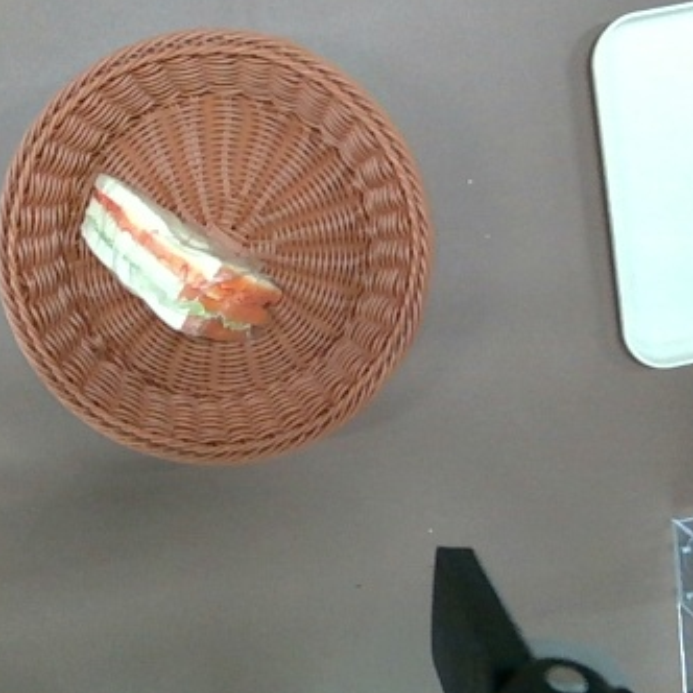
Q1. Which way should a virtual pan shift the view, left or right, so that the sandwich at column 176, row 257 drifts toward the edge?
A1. right

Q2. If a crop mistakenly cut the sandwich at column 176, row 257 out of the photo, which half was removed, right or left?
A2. left

